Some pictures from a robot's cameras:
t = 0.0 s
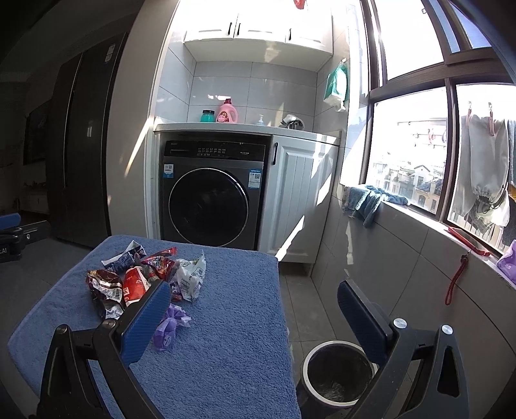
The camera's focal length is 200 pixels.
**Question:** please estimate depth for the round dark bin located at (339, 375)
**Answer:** 51 centimeters

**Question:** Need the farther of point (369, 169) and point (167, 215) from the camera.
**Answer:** point (167, 215)

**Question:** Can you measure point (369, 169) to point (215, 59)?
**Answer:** 158 centimeters

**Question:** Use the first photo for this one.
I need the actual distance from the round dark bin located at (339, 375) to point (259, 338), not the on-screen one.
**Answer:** 49 centimeters

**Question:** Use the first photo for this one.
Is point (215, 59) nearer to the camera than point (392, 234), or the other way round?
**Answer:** point (392, 234)

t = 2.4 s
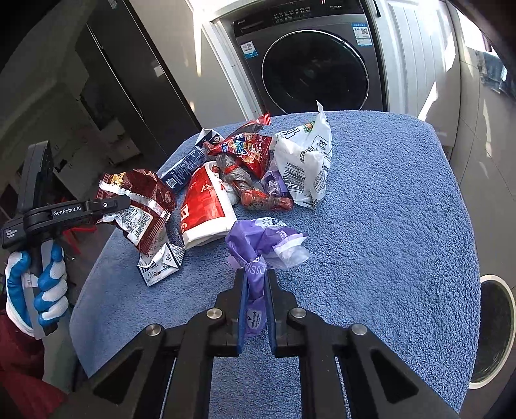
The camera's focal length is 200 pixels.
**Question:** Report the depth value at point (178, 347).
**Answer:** 6 centimeters

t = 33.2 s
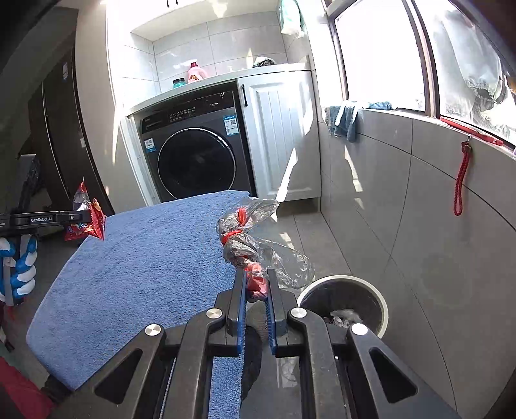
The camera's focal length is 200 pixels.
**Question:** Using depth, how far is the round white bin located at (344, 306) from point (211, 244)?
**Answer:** 45 centimeters

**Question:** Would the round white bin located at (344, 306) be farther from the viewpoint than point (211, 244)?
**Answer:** yep

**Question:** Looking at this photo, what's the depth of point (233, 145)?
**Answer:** 103 centimeters

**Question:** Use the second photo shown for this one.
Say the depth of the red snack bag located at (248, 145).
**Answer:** 26 centimeters

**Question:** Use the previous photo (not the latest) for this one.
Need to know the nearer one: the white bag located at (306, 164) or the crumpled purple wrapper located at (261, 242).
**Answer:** the crumpled purple wrapper

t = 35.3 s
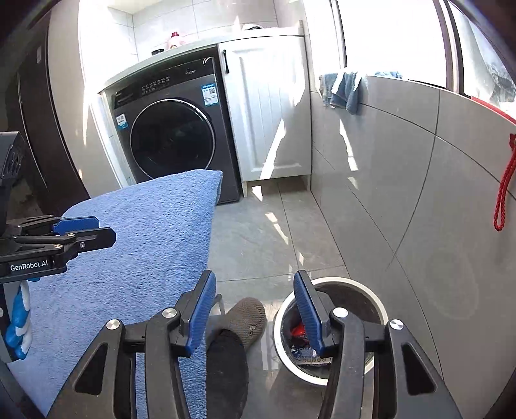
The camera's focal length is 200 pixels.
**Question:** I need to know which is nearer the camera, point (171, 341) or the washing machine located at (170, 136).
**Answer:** point (171, 341)

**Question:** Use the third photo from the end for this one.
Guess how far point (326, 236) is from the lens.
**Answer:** 18 centimeters

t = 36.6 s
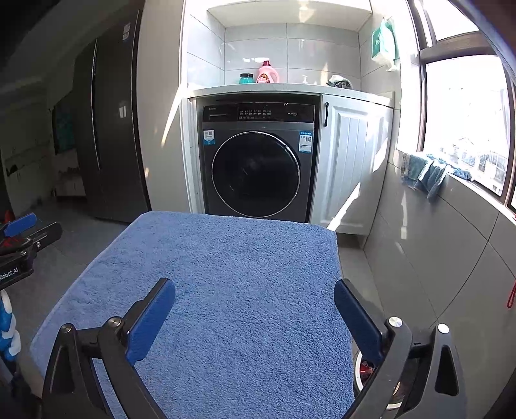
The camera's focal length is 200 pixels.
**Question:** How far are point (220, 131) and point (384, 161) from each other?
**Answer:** 91 centimeters

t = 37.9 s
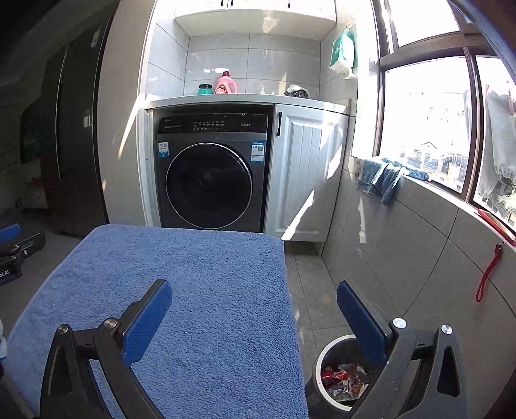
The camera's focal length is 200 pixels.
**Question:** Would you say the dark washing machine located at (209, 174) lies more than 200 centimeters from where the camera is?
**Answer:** nope

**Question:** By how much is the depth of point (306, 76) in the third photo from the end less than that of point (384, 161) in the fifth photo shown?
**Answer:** 14 centimeters

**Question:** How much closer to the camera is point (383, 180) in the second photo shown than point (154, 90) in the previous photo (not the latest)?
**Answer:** 62 centimeters

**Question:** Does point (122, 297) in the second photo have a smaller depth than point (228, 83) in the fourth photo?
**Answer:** yep

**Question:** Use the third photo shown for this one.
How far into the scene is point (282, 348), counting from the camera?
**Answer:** 7 centimeters

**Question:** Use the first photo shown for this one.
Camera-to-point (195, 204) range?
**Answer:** 112 centimeters

